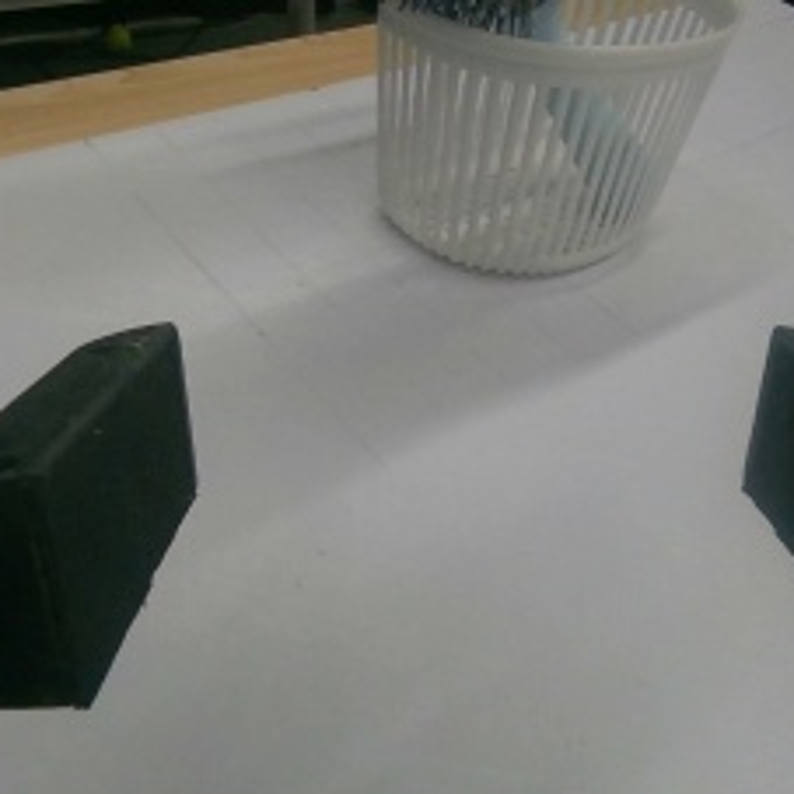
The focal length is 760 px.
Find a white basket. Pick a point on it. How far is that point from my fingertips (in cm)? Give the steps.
Where the fingertips would meet: pixel (468, 387), depth ≈ 10.8 cm
White basket: pixel (533, 127), depth ≈ 25.4 cm
Ahead = object depth - fingertip depth = 25.4 - 10.8 = 14.6 cm
Right of the fingertips ≈ 2.8 cm
Down from the fingertips ≈ -9.4 cm
Distance = √(ahead² + right² + down²) = √(14.6² + 2.8² + (-9.4)²) = 17.6 cm
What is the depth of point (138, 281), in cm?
27.9
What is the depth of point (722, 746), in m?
0.188
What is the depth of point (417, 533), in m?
0.219
